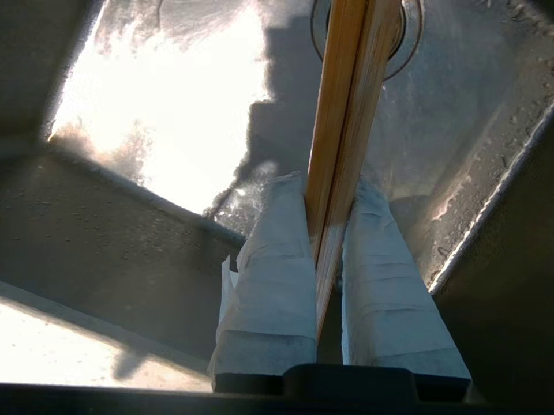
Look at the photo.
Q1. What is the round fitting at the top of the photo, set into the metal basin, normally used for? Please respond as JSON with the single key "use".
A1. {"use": "letting water flow out of the basin"}

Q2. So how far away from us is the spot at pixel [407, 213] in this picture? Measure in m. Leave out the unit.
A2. 0.433

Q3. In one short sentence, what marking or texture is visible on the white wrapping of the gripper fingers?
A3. The white wrapping shows creases and overlapping edges running across the fingers.

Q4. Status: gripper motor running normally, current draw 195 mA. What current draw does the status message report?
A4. 195 mA

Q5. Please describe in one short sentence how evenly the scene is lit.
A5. The lighting is very uneven, with overexposed bright patches beside deep shadows.

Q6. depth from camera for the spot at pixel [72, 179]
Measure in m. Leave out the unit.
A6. 0.358

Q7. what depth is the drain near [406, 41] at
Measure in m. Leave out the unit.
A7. 0.391

